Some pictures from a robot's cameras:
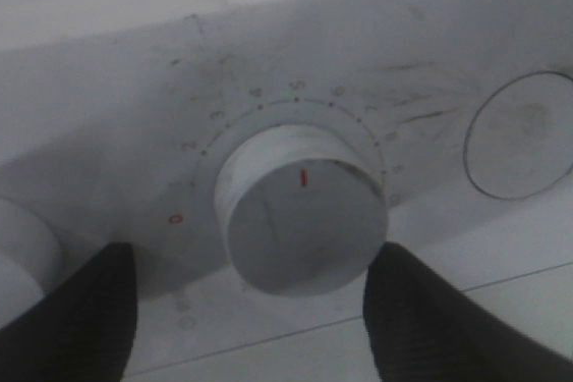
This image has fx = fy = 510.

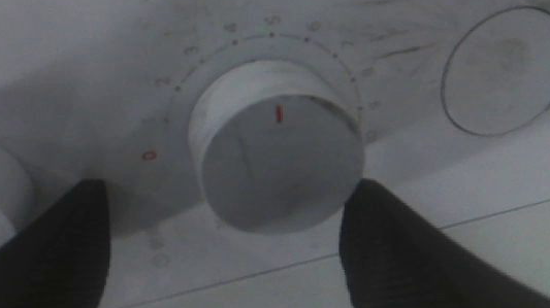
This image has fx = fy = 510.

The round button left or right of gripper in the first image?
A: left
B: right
B

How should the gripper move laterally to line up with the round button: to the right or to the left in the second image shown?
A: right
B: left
A

